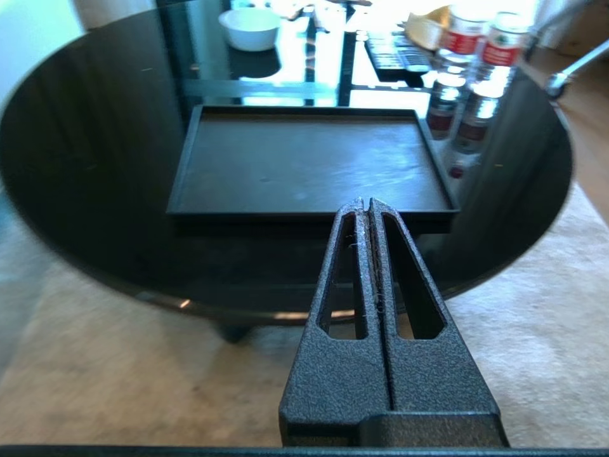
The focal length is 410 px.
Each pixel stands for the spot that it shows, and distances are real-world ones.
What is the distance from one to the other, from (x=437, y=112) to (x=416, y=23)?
0.999 ft

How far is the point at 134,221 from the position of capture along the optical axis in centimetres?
50.8

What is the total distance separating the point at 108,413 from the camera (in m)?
0.779

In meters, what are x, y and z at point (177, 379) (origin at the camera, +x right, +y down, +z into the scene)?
(-0.249, 0.296, 0.824)

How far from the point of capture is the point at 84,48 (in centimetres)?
79.8

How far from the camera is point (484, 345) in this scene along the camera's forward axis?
0.875 meters

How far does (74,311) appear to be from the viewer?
92.2 centimetres

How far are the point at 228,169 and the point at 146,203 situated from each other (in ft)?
0.367

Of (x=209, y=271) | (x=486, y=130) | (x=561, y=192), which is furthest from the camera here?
(x=486, y=130)

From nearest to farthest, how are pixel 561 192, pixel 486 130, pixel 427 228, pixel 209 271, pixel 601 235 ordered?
pixel 209 271 < pixel 427 228 < pixel 561 192 < pixel 486 130 < pixel 601 235

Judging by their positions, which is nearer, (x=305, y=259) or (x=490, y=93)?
(x=305, y=259)

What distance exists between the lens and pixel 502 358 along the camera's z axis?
0.854 m

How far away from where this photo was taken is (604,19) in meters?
1.965

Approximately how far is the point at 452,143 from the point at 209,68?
46.5 cm

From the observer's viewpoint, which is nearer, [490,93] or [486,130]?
[486,130]

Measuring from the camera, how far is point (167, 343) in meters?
0.875

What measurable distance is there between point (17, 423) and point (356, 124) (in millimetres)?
792

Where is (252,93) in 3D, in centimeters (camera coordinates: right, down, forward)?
(-9.0, -23.5, 74.0)

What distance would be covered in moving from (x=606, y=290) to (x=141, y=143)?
1.089m

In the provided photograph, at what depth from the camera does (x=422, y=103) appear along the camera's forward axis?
2.449 ft

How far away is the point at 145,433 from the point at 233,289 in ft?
1.601

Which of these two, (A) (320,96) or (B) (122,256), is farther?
(A) (320,96)

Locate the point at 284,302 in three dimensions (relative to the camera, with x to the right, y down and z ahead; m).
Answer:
(-0.020, 0.076, 0.423)
